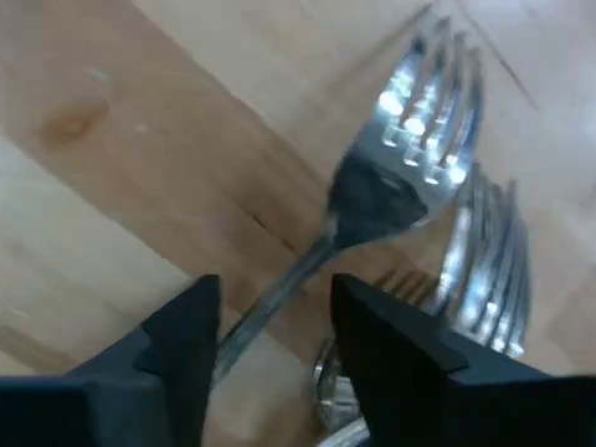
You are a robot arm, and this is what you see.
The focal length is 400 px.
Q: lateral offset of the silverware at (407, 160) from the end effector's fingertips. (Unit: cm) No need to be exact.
right 3
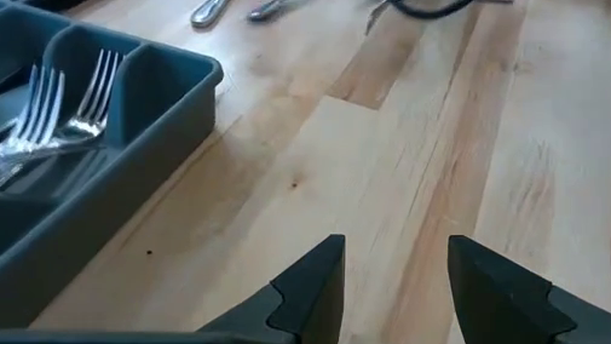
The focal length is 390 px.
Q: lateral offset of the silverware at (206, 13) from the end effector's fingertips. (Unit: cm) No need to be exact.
left 16
